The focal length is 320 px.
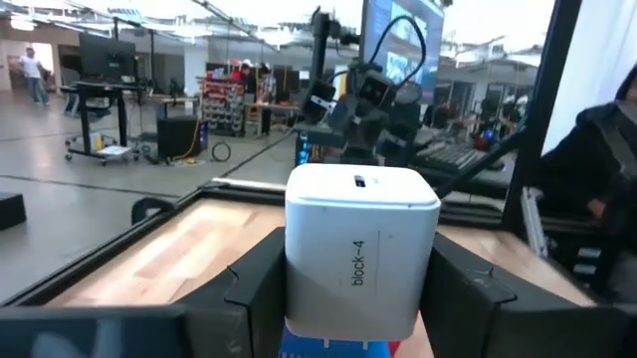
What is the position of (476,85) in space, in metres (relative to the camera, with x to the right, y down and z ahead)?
(2.052, -1.287, 4.244)

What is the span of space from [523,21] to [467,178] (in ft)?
14.497

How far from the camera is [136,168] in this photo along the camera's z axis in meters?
3.919

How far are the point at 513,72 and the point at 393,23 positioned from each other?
398.1 cm

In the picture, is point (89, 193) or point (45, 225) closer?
point (45, 225)

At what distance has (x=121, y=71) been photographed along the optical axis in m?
3.670

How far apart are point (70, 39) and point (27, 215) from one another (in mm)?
3595

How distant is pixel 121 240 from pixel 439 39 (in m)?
1.453

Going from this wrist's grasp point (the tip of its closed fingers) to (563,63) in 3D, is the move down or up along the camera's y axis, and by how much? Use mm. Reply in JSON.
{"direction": "up", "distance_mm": 255}

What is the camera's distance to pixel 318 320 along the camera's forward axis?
0.086 m

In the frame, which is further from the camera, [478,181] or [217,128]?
[217,128]

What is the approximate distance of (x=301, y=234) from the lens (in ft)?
0.252

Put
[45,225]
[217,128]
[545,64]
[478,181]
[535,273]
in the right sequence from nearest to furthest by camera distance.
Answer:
[535,273]
[545,64]
[478,181]
[45,225]
[217,128]

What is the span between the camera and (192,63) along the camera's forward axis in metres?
4.986

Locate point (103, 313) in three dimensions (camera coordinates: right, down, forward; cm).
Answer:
(-2.3, 1.4, 3.4)

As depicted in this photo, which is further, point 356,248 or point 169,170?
point 169,170

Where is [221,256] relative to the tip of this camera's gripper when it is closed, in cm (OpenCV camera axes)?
(-17.1, 10.0, 40.7)

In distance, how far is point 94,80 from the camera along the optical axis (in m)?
3.566

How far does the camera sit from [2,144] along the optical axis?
422.1 cm

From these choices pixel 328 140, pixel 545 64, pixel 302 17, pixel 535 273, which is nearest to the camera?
pixel 535 273

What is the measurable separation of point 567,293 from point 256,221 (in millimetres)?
554

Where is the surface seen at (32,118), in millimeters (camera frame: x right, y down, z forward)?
(-4433, -970, 4887)

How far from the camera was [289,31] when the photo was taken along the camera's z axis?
16.257ft

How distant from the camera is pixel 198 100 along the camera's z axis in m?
4.994

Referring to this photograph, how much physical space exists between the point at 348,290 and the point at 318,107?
1.607ft

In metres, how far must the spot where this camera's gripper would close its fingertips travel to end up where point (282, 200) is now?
0.660

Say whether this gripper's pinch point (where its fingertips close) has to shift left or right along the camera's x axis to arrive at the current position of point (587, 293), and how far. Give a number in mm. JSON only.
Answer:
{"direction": "right", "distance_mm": 409}
